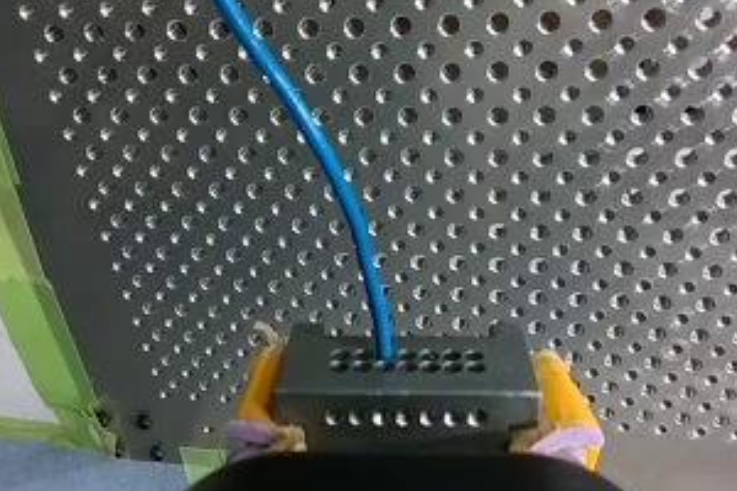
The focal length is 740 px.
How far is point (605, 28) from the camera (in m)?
0.30
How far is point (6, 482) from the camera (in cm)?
60.3
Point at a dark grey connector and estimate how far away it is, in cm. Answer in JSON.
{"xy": [404, 398], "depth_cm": 11.3}
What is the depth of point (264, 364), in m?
0.13
